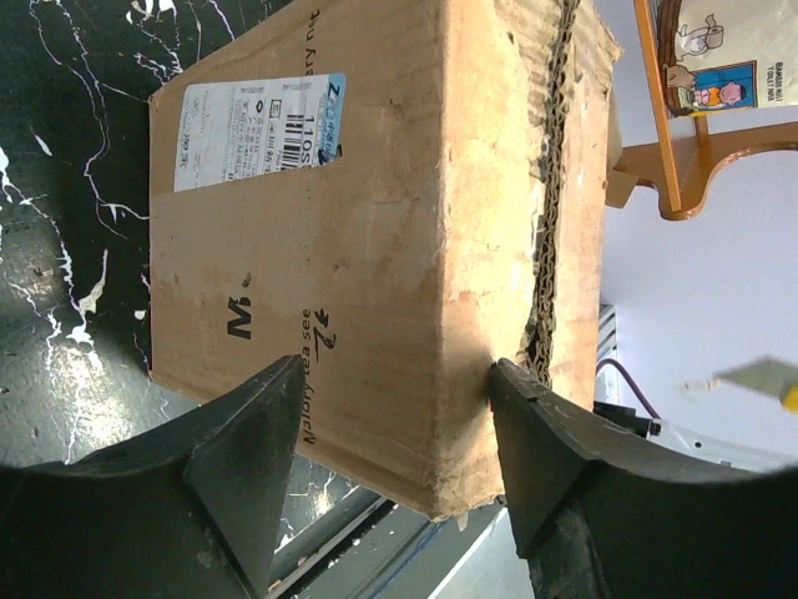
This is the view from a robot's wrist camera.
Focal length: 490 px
Placing a thin print of this photo face down on a lightbox and looking down through the paper, which side would the white label located at (x=245, y=130) appear on: left or right? Answer in JSON.
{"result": "right"}
Cutting the print down the middle and keeping only the right piece, would you still have most of the white label located at (x=245, y=130)? Answer in JSON.
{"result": "no"}
